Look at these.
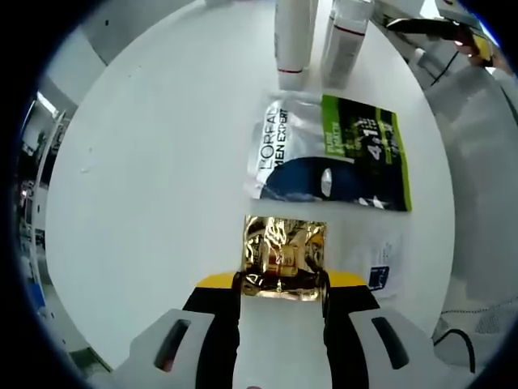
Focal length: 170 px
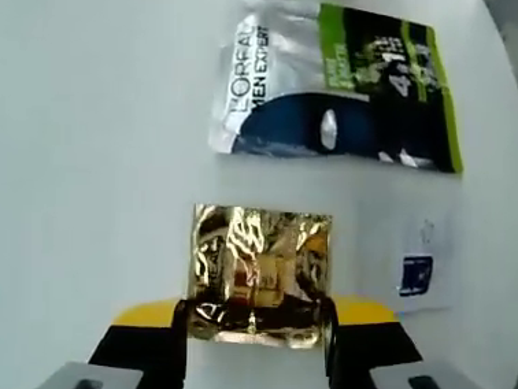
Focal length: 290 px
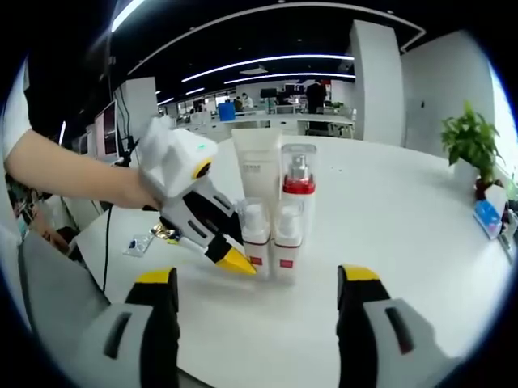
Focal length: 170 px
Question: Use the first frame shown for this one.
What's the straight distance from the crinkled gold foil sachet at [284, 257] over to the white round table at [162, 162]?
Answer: 15.1 cm

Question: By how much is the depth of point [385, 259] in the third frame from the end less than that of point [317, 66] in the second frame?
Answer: 3.7 cm

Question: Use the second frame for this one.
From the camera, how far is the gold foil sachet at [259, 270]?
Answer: 12.5 cm

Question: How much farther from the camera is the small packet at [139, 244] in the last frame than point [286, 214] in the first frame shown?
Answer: 15.4 cm

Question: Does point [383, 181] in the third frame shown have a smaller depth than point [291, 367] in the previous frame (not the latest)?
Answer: No

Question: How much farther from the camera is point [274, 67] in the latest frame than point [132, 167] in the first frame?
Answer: 402.9 cm

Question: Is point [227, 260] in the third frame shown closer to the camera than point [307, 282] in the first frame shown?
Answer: No

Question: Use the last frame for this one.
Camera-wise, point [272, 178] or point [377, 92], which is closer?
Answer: Point [272, 178]

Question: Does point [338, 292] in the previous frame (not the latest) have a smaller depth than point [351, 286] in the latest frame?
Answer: No

